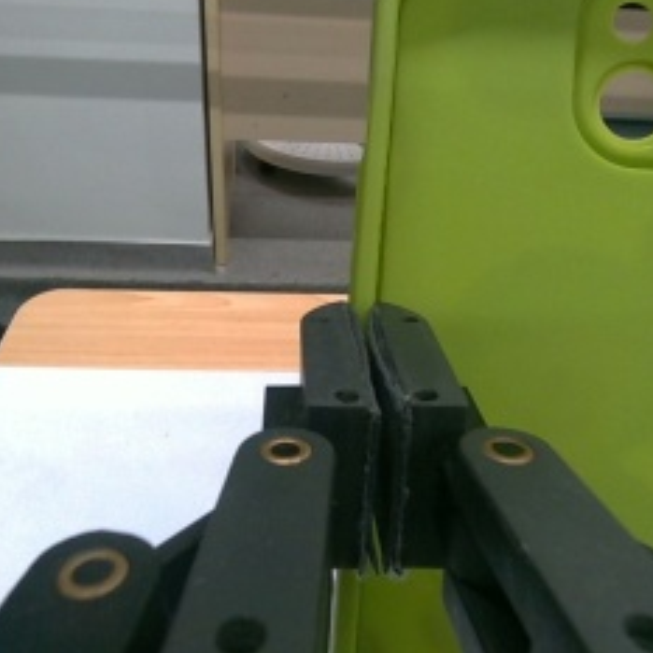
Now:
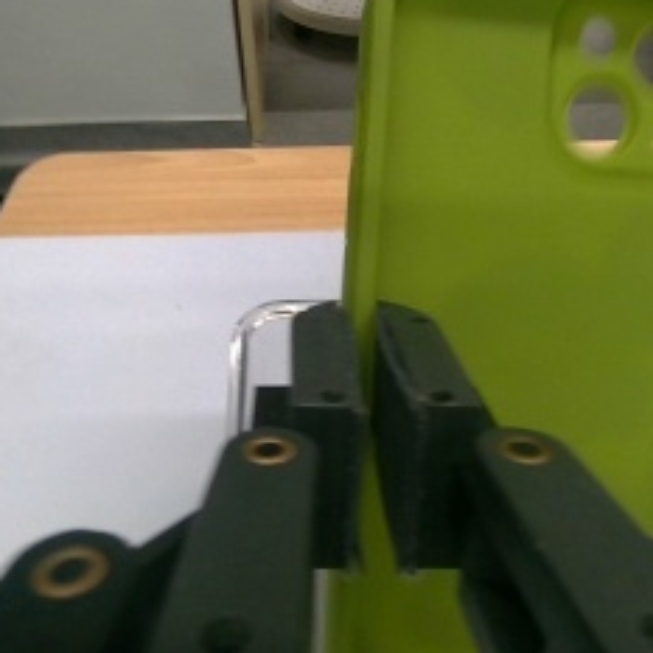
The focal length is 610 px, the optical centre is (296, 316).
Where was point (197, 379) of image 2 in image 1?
[181, 499]
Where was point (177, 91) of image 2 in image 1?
[149, 216]
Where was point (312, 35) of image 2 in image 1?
[275, 171]
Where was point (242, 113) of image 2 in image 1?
[208, 239]
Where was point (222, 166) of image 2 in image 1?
[203, 307]
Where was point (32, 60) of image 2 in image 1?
[12, 181]
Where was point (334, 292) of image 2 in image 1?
hidden
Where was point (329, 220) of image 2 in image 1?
[295, 359]
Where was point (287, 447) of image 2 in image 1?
on the gripper
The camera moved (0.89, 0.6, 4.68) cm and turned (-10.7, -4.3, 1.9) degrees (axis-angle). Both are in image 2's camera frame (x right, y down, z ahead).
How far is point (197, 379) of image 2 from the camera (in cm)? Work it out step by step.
Same point in image 1: (181, 499)
Lens distortion: small
With the camera's turn undone = (181, 499) rotated by (10.7, 4.3, -1.9) degrees = (235, 382)
Disparity in x = 235 - 197 = 38 px
Pixels from centre = 235 - 296 = -61 px
Depth = (focal length * move right - pixels from centre * move ahead) / disparity = (610 * 0.89 - (-61) * 4.68) / 38 = (542.9 - (-285.48)) / 38 = 828.38 / 38 = 21.8 cm
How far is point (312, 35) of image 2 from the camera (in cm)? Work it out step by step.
Same point in image 1: (275, 171)
Lens distortion: small
With the camera's turn undone = (275, 171) rotated by (10.7, 4.3, -1.9) degrees = (314, 44)
Disparity in y = 44 - 35 = 9 px, too small to triangulate
Depth by eye ~ 175.1 cm
